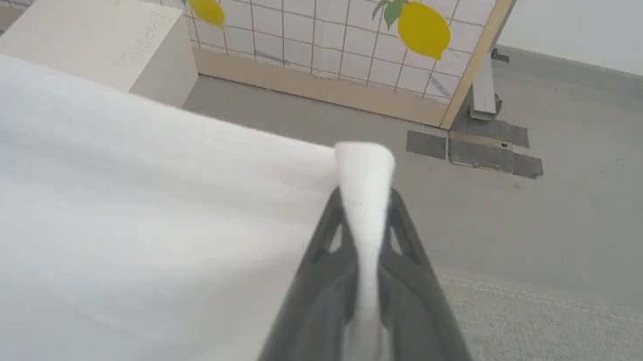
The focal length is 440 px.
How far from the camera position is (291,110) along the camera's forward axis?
0.790m

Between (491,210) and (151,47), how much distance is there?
0.583 meters

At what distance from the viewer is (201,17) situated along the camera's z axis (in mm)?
693

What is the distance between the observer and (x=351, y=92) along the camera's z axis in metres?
0.754

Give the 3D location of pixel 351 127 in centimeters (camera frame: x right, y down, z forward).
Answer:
(5.5, -9.6, 77.6)

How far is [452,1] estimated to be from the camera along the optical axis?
1.855 ft

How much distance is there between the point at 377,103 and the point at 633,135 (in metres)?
0.511

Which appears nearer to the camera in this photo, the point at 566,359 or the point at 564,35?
the point at 566,359

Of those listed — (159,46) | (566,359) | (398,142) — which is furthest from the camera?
(398,142)

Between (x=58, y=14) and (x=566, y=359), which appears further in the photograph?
(x=58, y=14)

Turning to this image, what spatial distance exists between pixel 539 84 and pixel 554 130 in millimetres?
119

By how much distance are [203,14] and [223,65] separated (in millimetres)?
107

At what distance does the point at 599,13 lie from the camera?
712 mm

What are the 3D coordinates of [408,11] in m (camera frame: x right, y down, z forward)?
(0.123, -0.239, 0.594)

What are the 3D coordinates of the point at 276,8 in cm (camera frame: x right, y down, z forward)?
(-6.7, -26.0, 64.6)

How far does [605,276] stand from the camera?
637 mm

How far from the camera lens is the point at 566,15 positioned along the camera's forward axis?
72.9cm

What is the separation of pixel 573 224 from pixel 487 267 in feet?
0.592

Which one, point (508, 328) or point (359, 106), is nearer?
point (508, 328)

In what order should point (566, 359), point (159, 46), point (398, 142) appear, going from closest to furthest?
point (566, 359), point (159, 46), point (398, 142)

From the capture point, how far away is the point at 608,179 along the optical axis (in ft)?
2.424

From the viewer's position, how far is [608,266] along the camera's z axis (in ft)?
2.122

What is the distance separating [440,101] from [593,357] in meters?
0.535
